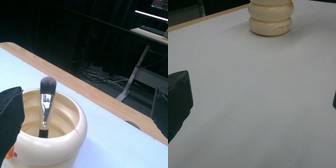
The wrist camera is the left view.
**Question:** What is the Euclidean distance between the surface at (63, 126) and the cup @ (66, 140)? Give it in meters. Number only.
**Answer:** 0.08

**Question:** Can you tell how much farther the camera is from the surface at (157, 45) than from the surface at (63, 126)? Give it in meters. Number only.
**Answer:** 0.73

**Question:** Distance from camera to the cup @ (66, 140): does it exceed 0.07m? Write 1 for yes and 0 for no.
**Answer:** 1

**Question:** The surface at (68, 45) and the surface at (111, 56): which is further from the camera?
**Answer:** surface at (111, 56)

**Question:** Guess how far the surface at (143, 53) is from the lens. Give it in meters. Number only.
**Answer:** 1.46

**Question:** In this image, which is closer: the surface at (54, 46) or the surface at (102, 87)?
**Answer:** surface at (54, 46)

